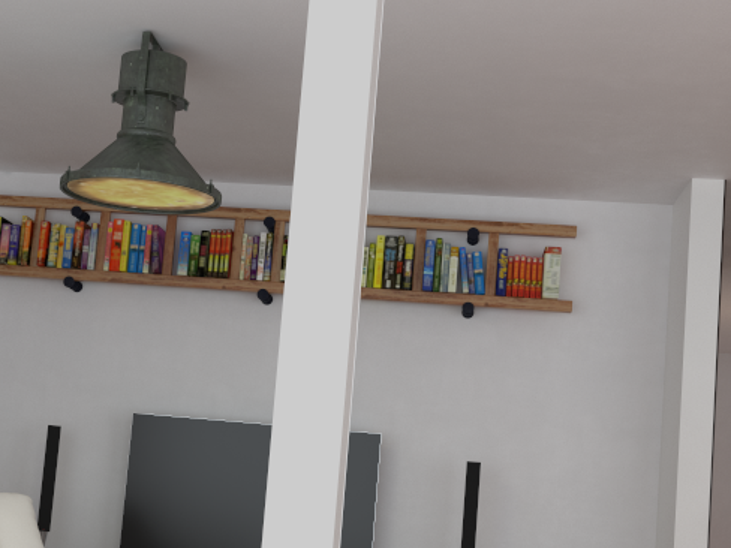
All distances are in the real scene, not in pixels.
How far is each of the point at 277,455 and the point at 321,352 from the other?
138 mm

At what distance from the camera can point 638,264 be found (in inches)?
262

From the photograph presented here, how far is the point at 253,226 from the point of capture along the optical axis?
22.3 ft

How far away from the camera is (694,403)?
5982mm

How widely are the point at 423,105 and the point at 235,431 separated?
6.61ft

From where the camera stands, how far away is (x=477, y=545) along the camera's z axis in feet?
21.2

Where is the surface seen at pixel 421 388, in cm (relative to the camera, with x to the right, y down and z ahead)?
(27, 57, 661)

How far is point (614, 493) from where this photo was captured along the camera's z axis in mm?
6463

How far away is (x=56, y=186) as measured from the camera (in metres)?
6.92

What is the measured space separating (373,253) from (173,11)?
240 centimetres

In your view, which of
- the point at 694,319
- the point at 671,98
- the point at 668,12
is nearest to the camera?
the point at 668,12

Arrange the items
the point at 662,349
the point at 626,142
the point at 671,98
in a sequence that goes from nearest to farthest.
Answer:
1. the point at 671,98
2. the point at 626,142
3. the point at 662,349

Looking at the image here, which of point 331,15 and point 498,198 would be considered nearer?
point 331,15

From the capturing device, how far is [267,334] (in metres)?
6.70

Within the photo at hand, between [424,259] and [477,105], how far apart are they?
1.39 m

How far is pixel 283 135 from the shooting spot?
588cm

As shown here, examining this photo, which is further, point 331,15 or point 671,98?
point 671,98

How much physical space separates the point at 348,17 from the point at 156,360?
517 cm

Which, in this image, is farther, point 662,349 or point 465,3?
point 662,349

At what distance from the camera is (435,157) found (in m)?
6.09

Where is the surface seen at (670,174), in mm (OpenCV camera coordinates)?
(1342, -439, 6109)

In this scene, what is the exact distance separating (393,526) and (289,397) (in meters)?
4.99

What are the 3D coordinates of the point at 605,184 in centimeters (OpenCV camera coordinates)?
(111, -41, 637)
